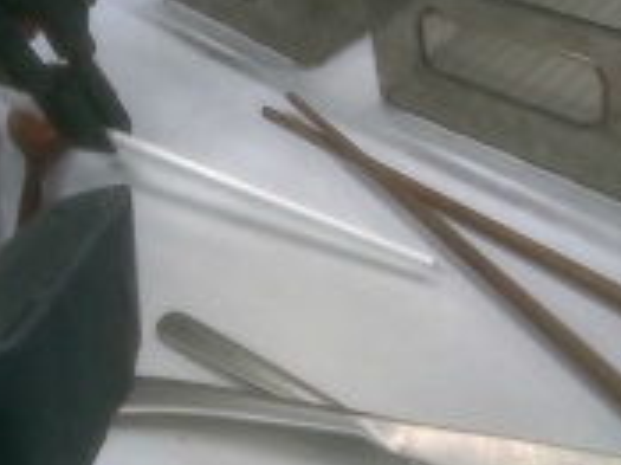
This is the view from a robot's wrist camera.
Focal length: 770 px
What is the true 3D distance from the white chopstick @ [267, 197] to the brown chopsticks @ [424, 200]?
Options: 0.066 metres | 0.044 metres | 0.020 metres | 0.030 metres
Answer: 0.066 metres
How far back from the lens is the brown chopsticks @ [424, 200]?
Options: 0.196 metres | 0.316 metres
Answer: 0.316 metres
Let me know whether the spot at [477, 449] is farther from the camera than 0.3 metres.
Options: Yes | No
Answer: No
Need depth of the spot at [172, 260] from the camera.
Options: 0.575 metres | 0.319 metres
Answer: 0.319 metres
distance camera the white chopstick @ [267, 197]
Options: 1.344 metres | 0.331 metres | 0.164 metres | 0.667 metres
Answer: 0.331 metres
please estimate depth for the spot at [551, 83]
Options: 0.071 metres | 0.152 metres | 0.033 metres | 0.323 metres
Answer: 0.323 metres
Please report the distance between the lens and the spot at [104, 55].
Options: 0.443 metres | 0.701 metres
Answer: 0.443 metres
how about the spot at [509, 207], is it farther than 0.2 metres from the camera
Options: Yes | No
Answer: Yes
